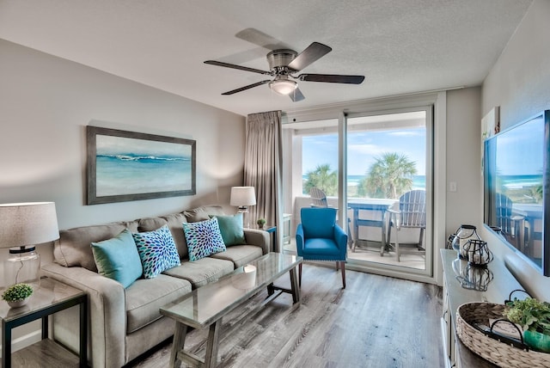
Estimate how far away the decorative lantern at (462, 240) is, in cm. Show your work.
Opposite edges: (476, 226), (453, 249)
Real size: about 24.7 cm
Size in pixels = sqrt((476 - 453)^2 + (249 - 226)^2) = 33 px
Focal length: about 280 px
Depth = focal length * real size / size in pixels = 280 * 24.7 / 33 = 209.6 cm
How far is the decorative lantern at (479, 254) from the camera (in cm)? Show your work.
Opposite edges: (461, 253), (492, 253)
Real size: about 20.9 cm
Size in pixels = 492 - 461 = 31 px
Depth = focal length * real size / size in pixels = 280 * 20.9 / 31 = 188.8 cm
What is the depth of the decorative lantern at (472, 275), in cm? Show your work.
Opposite edges: (452, 267), (493, 277)
Real size: about 28.3 cm
Size in pixels = sqrt((493 - 452)^2 + (277 - 267)^2) = 42 px
Depth = focal length * real size / size in pixels = 280 * 28.3 / 42 = 188.7 cm
